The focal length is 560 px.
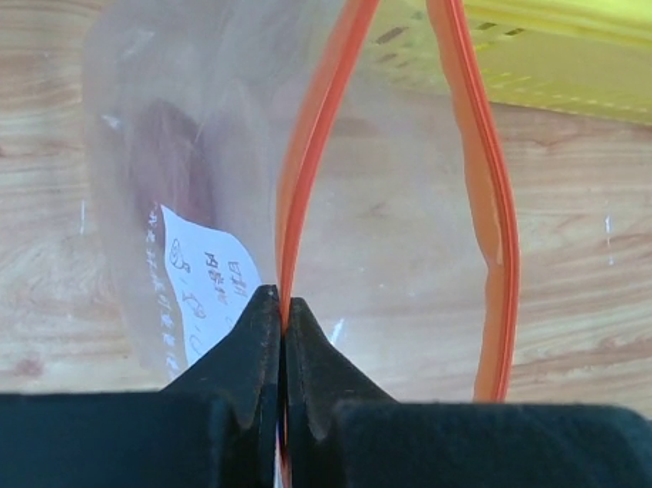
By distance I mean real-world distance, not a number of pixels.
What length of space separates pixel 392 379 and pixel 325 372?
0.355 metres

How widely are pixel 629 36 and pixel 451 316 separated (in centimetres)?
28.2

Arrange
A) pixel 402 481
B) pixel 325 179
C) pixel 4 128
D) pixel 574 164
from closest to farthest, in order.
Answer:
pixel 402 481 < pixel 4 128 < pixel 325 179 < pixel 574 164

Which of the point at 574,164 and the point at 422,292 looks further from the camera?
the point at 574,164

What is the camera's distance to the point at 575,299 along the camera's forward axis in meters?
0.486

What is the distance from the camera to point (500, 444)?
34 millimetres

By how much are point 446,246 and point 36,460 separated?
427 mm

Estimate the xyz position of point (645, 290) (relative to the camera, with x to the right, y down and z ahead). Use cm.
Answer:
(28.2, 4.1, 51.0)

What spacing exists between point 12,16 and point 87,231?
0.145 m

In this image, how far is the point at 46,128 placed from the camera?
346 mm

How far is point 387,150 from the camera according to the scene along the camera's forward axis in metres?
0.424

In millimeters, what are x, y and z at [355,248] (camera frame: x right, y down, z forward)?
(21, 3, 419)

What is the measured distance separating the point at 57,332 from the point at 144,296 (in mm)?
60

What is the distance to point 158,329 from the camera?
37.4 centimetres

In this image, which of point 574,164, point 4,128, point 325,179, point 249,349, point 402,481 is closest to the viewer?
point 402,481

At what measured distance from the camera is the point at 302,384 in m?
0.086

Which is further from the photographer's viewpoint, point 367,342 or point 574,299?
point 574,299

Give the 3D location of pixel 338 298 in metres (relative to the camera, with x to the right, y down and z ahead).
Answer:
(0.008, 0.040, 0.416)

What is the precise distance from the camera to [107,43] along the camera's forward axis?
1.148 ft

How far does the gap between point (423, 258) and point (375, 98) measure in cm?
12.7

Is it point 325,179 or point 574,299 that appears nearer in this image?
point 325,179

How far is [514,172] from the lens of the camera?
461mm

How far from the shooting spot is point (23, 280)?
346 mm
